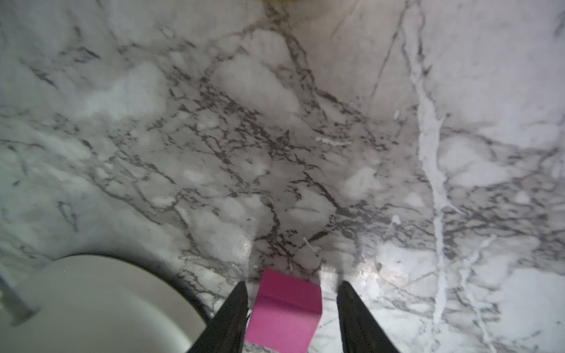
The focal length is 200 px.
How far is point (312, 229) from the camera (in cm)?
9.1
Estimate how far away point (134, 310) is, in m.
0.087
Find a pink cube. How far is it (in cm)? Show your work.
Position in the image: (287, 309)
Opposite edges: (254, 304), (317, 325)
Apparent span = √((317 - 254)² + (325 - 304)²) = 66 px
Real span ≈ 2.9 cm
Depth = focal length · real span / apparent span = 200 · 2.9 / 66 = 8.8 cm
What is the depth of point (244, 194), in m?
0.090
